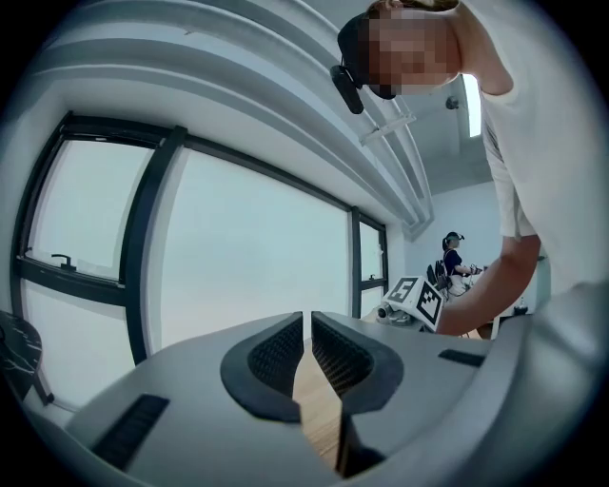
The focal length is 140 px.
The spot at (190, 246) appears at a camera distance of 63 cm.
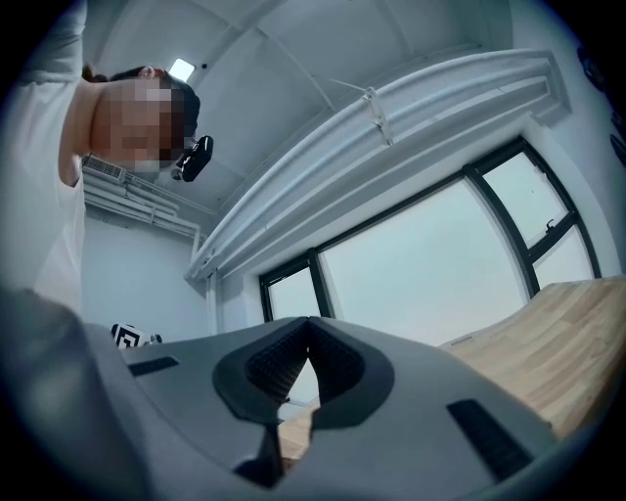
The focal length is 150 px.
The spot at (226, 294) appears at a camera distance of 200 cm.
